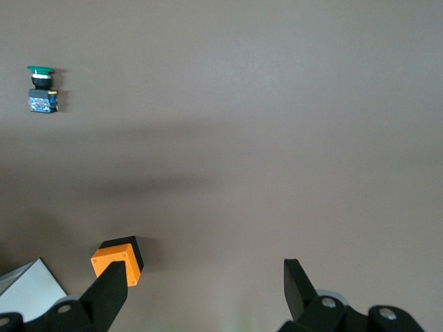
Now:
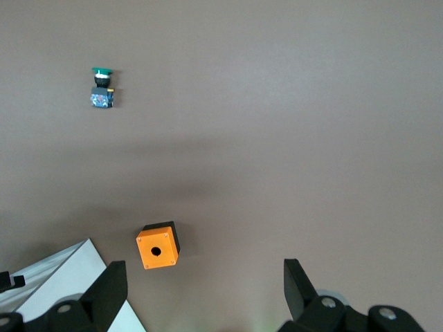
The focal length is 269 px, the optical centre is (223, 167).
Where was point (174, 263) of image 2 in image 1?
[135, 283]
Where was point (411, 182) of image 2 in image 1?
[386, 187]
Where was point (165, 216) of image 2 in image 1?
[125, 230]
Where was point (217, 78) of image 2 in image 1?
[177, 78]
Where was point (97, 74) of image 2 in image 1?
[35, 74]
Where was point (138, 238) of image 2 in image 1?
[93, 259]
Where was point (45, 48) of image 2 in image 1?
out of view
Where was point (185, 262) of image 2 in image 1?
[150, 279]
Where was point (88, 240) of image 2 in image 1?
[38, 260]
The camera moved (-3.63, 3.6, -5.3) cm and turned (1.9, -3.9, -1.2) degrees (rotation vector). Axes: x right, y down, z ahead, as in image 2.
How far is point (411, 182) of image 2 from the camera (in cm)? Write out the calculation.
Same point in image 1: (386, 187)
Lens distortion: small
Corrected for the turn = (386, 187) rotated by (-1.9, 3.9, 1.2) degrees = (412, 201)
Parallax in y = 201 − 182 = 19 px
Pixels from centre = 201 − 167 = 34 px
Depth = (focal length × move down − pixels from centre × move ahead) / parallax = (269 × 3.6 − 34 × (-5.3)) / 19 = (968.4 − (-180.2)) / 19 = 1148.6 / 19 = 60.5 cm
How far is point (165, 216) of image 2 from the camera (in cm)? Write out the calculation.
Same point in image 1: (125, 230)
Lens distortion: small
Corrected for the turn = (125, 230) rotated by (-1.9, 3.9, 1.2) degrees = (143, 236)
Parallax in x = 143 − 165 = -22 px
Pixels from centre = 143 − 223 = -80 px
Depth = (focal length × move right − pixels from centre × move ahead) / parallax = (269 × (-3.63) − (-80) × (-5.3)) / (-22) = (-976.47 − 424) / (-22) = -1400.47 / (-22) = 63.7 cm
